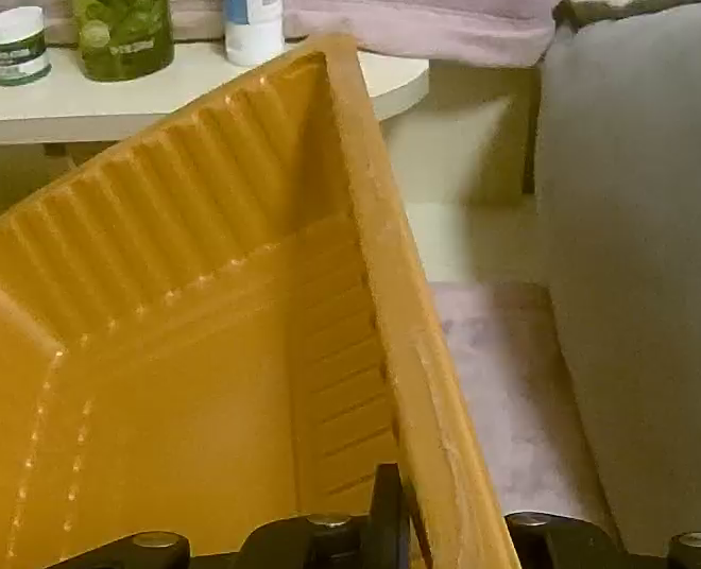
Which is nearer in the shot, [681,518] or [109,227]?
[681,518]

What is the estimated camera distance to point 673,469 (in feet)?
0.722

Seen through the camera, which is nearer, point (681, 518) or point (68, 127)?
point (681, 518)

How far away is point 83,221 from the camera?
0.928 ft

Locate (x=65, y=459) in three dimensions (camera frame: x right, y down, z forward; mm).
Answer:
(-100, 60, 261)

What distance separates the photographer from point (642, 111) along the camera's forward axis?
260mm

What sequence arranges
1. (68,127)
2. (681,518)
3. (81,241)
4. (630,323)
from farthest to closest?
(68,127), (81,241), (630,323), (681,518)

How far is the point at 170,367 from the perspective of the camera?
273mm

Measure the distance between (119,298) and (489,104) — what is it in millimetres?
220

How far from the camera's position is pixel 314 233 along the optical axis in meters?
0.283

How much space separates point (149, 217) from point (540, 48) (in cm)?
21.0

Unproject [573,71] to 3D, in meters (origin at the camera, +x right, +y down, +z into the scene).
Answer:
(0.094, -0.092, 0.326)

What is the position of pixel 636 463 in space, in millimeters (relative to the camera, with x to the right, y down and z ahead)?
(92, 58, 243)

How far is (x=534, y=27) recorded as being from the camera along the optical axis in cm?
36.9

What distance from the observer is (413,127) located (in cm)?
42.5

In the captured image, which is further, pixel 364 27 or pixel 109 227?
pixel 364 27

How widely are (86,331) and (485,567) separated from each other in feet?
0.810

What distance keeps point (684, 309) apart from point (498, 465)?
0.104 metres

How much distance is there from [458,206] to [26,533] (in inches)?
11.62

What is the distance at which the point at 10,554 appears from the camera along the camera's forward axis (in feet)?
0.751

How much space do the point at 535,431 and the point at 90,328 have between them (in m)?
0.180

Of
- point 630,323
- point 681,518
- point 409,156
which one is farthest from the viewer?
point 409,156

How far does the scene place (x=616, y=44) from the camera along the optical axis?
0.968 feet
